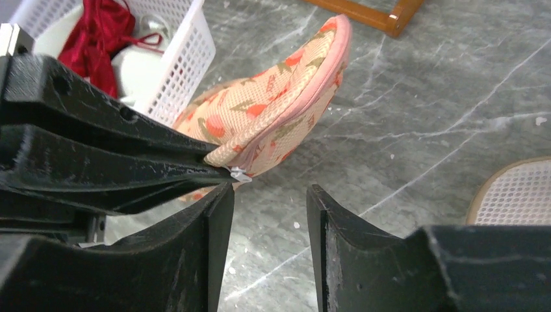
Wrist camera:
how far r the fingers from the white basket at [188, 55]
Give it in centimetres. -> 27.7 cm
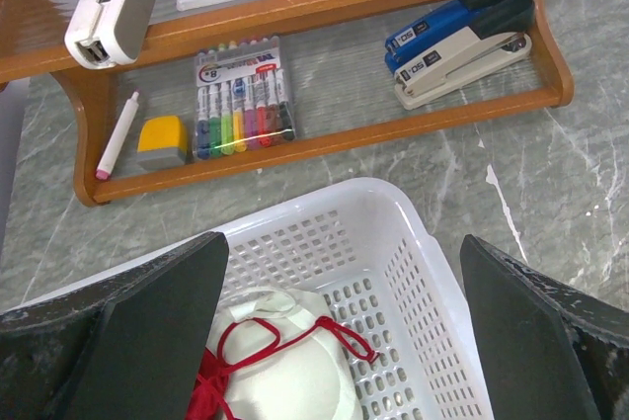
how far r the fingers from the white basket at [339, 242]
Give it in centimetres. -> 19.8 cm
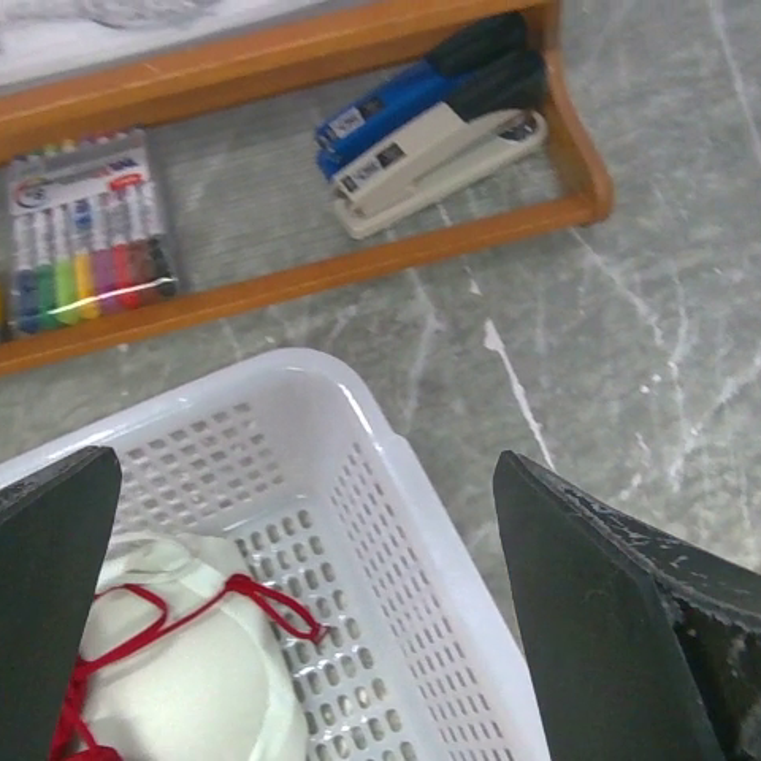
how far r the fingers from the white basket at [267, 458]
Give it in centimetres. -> 20.6 cm
